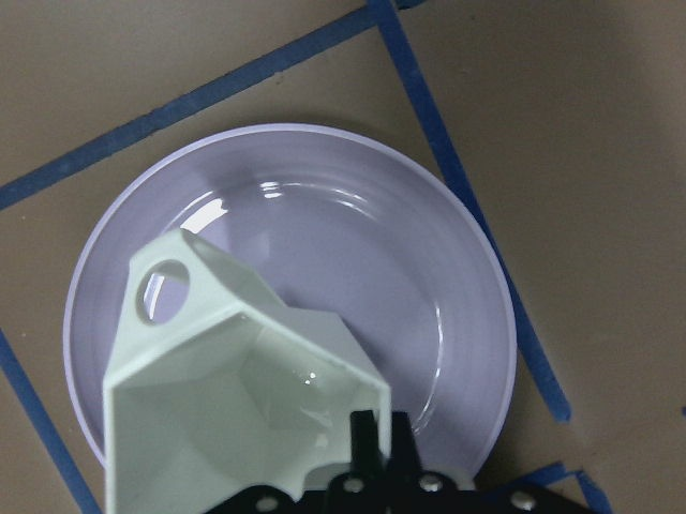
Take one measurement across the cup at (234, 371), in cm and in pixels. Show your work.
Physical span ≈ 8.1 cm
Opposite edges: (105, 371), (377, 371)
Span in pixels = 377 - 105 = 272 px
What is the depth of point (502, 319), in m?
0.216
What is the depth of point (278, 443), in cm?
21.4
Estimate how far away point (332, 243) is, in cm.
23.2
